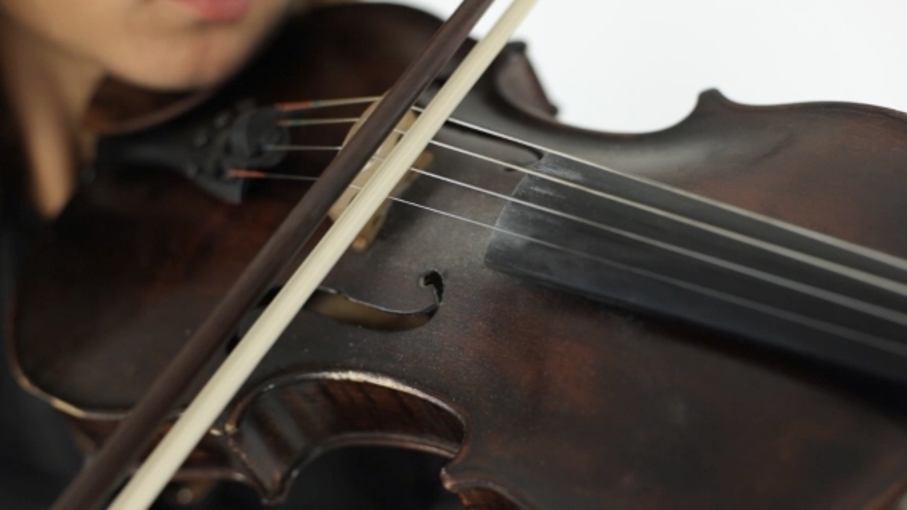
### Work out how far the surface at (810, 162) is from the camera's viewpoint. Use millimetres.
293

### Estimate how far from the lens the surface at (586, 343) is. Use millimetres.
281

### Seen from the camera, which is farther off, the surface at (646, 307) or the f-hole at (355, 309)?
f-hole at (355, 309)

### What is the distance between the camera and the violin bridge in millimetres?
321

